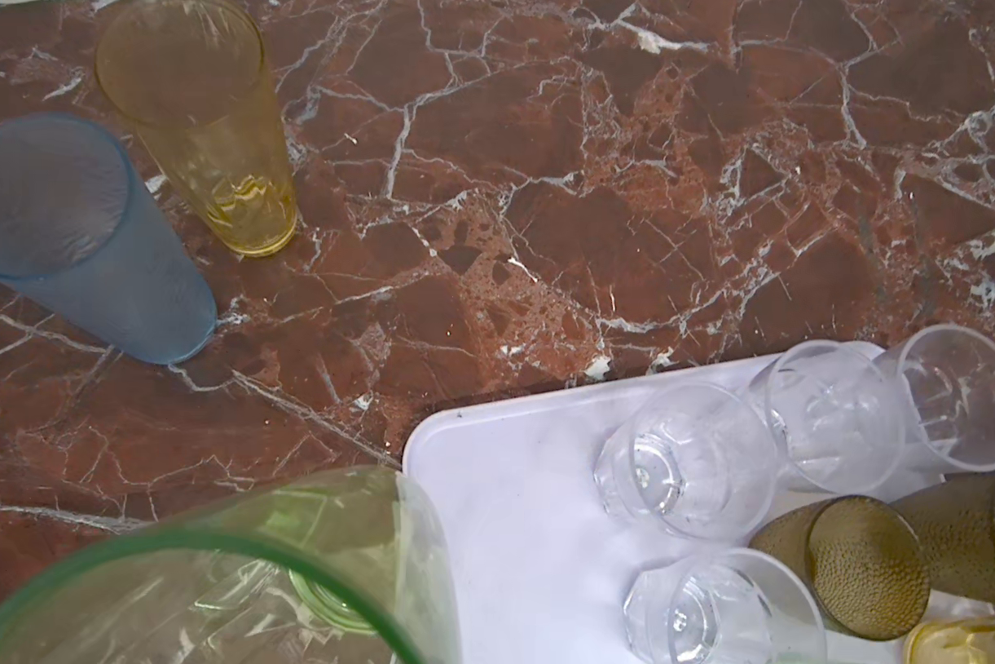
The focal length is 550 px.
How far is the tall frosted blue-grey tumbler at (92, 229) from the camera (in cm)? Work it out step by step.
Actual size ≈ 7.6 cm
Opposite edges: (49, 307), (130, 162)
Size in pixels = √((130 − 49)² + (307 − 162)²) = 166 px
Distance from the camera = focal length × actual size ÷ size in pixels = 550 × 7.6 ÷ 166 = 25.2 cm
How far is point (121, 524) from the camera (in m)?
0.352
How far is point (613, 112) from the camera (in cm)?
46.7
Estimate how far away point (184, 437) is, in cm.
36.9
